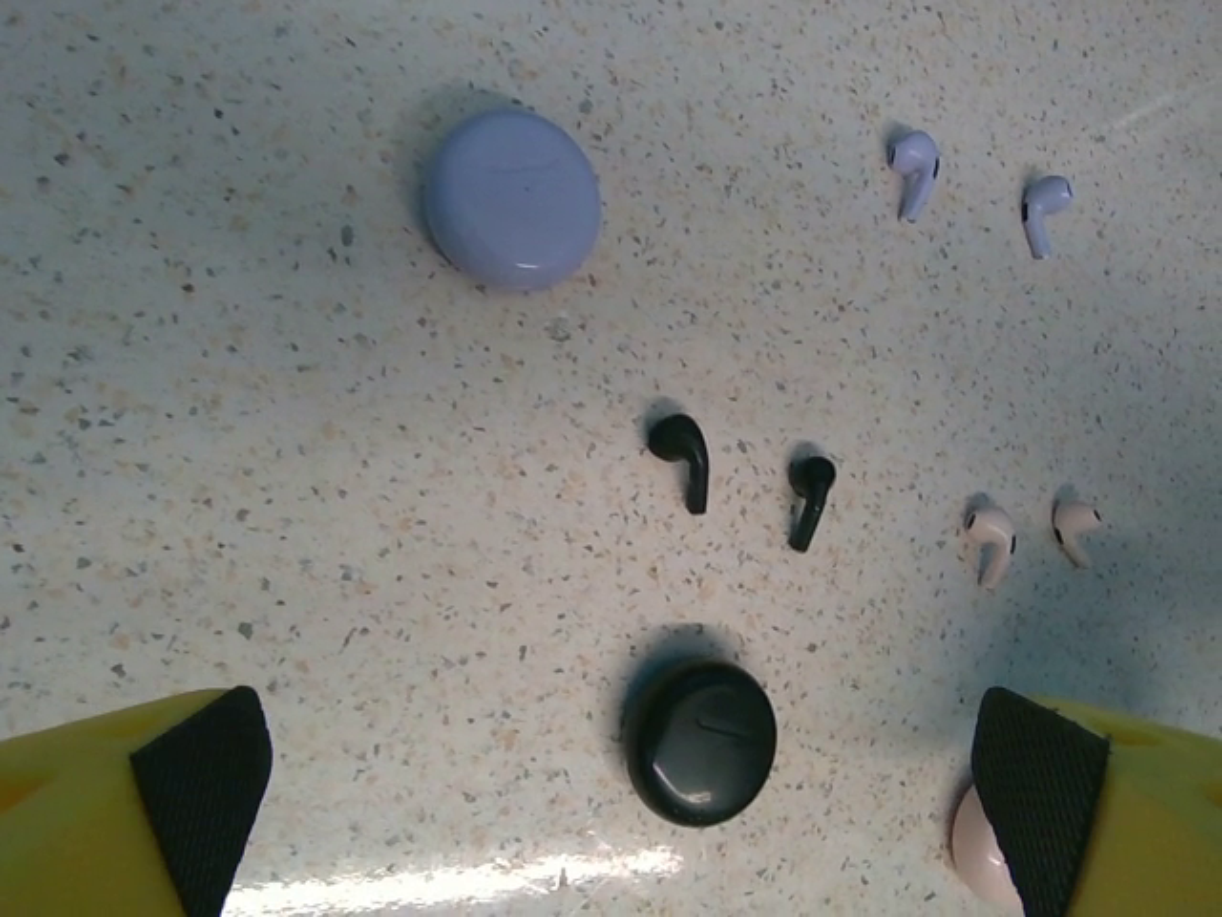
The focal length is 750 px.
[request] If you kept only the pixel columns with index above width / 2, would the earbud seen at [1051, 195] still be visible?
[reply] Yes.
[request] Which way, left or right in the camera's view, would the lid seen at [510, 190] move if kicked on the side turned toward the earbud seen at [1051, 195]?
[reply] Left.
